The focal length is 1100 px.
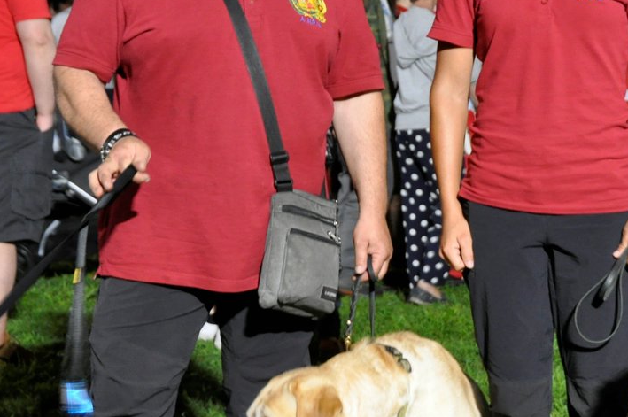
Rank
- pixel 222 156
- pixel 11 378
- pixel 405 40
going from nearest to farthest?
pixel 222 156 < pixel 11 378 < pixel 405 40

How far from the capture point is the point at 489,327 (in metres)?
2.73

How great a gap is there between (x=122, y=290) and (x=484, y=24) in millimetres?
1083

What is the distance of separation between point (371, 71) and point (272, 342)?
75 cm

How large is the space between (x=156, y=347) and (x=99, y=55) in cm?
70

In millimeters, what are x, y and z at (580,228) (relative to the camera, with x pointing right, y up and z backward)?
(647, -51, -2620)

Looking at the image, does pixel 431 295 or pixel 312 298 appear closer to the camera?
pixel 312 298

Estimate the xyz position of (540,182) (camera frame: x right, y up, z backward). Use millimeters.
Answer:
(549, 61, -2618)

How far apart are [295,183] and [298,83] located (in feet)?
0.81

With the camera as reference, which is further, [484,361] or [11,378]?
[11,378]

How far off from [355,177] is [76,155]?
14.8 feet

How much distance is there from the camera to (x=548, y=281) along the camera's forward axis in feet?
8.95

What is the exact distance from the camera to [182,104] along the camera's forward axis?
8.55ft

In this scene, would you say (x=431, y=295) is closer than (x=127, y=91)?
No

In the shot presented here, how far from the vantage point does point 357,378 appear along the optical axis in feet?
8.57

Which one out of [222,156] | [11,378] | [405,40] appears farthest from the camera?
[405,40]

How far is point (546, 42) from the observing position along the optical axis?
8.46ft

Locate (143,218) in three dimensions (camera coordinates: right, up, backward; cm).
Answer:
(-39, -2, -266)

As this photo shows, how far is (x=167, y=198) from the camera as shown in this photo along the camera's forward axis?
265cm

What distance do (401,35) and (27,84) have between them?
2.22 m

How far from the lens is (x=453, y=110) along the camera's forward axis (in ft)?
9.21

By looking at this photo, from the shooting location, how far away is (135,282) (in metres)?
2.67

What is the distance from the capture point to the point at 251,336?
2.86m
